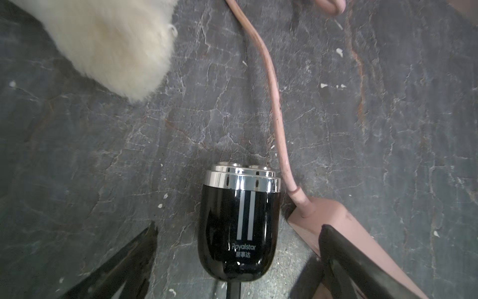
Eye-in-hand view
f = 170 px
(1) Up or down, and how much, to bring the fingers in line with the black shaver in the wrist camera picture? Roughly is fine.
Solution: Around 0.02 m up, I think.
